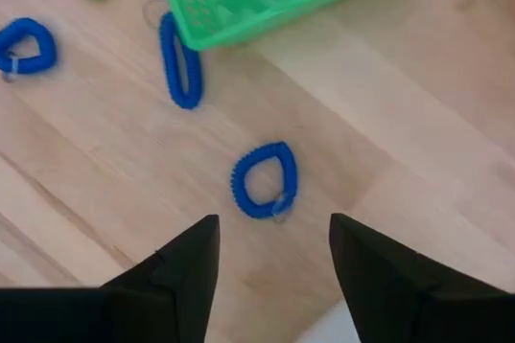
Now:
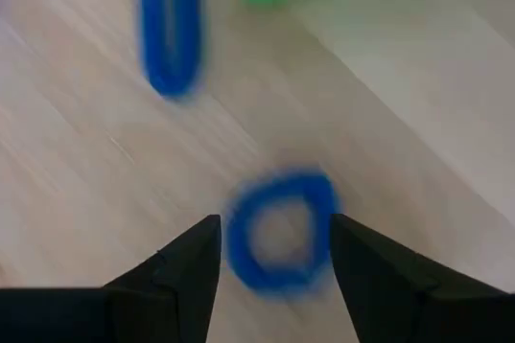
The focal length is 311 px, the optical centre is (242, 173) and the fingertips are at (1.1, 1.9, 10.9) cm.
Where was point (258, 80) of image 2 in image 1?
[239, 92]
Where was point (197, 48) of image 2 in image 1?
[201, 79]
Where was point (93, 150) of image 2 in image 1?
[143, 147]
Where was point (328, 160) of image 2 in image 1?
[287, 135]
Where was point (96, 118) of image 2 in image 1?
[142, 126]
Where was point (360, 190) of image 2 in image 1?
[309, 151]
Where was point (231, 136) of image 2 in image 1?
[227, 127]
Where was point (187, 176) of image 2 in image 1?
[203, 155]
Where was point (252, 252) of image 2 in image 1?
[248, 194]
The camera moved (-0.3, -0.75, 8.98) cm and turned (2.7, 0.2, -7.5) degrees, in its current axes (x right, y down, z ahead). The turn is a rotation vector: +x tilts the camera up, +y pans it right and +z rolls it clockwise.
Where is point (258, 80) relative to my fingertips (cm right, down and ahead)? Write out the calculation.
Match in image 1: (239, 92)
Lens distortion: small
With the camera's turn undone = (239, 92) rotated by (-2.7, -0.2, 7.5) degrees = (247, 108)
Disparity in y = 108 - 80 = 28 px
Pixels from centre = 108 - 173 = -65 px
Depth = (focal length · move down - pixels from centre · move ahead) / disparity = (311 · (-0.75) - (-65) · 8.98) / 28 = (-233.25 - (-583.7)) / 28 = 350.45 / 28 = 12.5 cm
Right of the camera = (x - centre x) · depth / focal length = (258 - 242) · 12.5 / 311 = 0.6 cm
Down from the camera = (y - centre y) · depth / focal length = (80 - 173) · 12.5 / 311 = -3.7 cm
Offset = (right, down, depth) - fingertips = (0.6, -3.7, 12.5) - (1.1, 1.9, 10.9) = (-0.5, -5.6, 1.6) cm
If I closed now, would that point be between the fingertips? no
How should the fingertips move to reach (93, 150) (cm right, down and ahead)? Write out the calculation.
Match in image 1: (143, 147)
Lens distortion: small
With the camera's turn undone = (143, 147) rotated by (-2.7, -0.2, 7.5) degrees = (145, 149)
Disparity in x = 145 - 93 = 52 px
Pixels from centre = 145 - 242 = -97 px
Depth = (focal length · move right - pixels from centre · move ahead) / disparity = (311 · (-0.3) - (-97) · 8.98) / 52 = (-93.3 - (-871.06)) / 52 = 777.76 / 52 = 15.0 cm
Right of the camera = (x - centre x) · depth / focal length = (93 - 242) · 15.0 / 311 = -7.2 cm
Down from the camera = (y - centre y) · depth / focal length = (150 - 173) · 15.0 / 311 = -1.1 cm
Offset = (right, down, depth) - fingertips = (-7.2, -1.1, 15.0) - (1.1, 1.9, 10.9) = (-8.3, -3.0, 4.1) cm
If I closed now, would that point be between the fingertips? no
